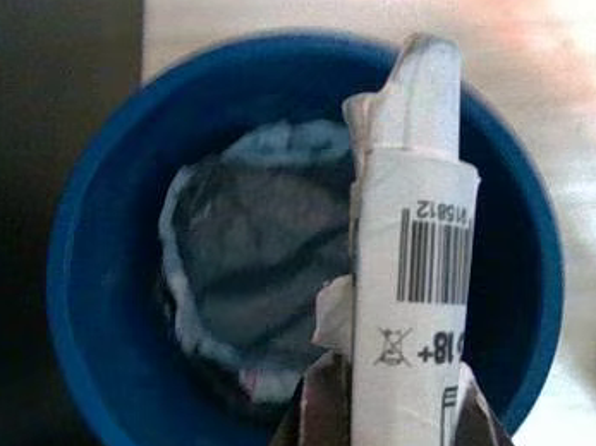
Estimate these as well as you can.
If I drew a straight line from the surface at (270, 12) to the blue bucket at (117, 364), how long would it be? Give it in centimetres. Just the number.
40.2
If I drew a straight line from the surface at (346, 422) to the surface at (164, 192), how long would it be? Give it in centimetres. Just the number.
42.9
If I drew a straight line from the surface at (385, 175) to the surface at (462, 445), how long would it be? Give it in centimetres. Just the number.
3.4
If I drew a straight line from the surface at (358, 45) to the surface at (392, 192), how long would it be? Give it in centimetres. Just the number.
37.8
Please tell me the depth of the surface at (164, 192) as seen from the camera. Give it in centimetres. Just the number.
49.4
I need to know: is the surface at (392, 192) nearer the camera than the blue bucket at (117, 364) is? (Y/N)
Y
